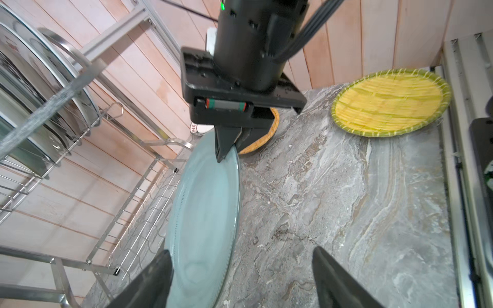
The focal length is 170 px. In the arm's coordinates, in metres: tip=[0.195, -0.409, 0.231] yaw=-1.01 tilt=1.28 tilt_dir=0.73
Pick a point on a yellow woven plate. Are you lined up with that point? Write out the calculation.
Yellow woven plate: pixel (391, 103)
Where the gripper would land if lowered vertically: (324, 300)
Error right in the image ≈ 0.220 m
Error up in the image ≈ 0.280 m
Image right, in the arm's axes = (cos(yaw), sin(yaw)) = (cos(-1.01), sin(-1.01)) = (0.532, -0.847)
Image up, in the arm's axes = (-sin(yaw), cos(yaw)) = (0.847, 0.532)
Move = error right · image right + error up · image up = 0.220 · (0.532, -0.847) + 0.280 · (0.847, 0.532) = (0.354, -0.037) m
New position = tip + move = (0.195, -0.409) + (0.354, -0.037) = (0.549, -0.446) m
Distance to move = √(0.354² + (-0.037)²) = 0.356 m
Lined up (within 0.02 m)? 0.356 ≥ 0.02, so no
